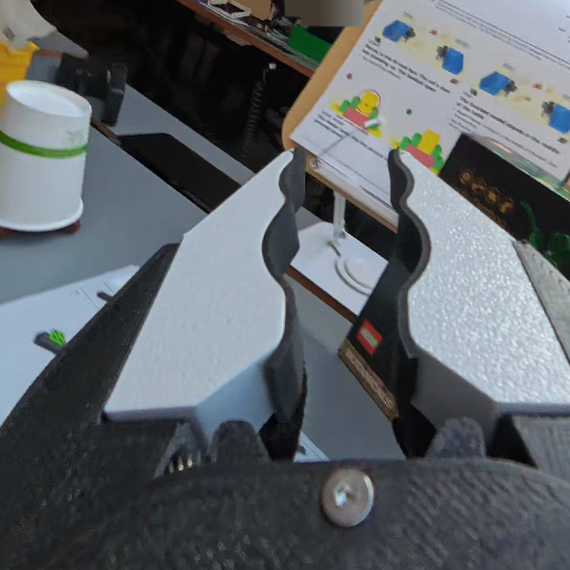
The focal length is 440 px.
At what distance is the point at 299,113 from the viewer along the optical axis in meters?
0.509

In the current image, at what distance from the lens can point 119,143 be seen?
2.152 feet

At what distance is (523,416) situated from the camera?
63 mm

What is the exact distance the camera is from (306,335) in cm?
48.9

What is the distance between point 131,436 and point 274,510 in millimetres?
24

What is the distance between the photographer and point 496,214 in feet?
1.040

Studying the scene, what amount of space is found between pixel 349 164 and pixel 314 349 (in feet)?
0.668

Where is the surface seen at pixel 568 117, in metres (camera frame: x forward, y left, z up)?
(0.390, -0.296, 0.172)

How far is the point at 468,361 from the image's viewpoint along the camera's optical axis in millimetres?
70

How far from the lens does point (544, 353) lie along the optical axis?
0.225 feet

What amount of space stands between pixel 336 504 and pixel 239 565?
0.012 m

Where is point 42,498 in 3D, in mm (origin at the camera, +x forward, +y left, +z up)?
(66, 28, -24)

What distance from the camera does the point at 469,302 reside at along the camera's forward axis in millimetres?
78

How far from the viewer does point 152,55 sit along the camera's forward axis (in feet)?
7.996

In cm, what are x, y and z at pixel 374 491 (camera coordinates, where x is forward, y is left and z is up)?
(5.6, -1.1, -2.3)
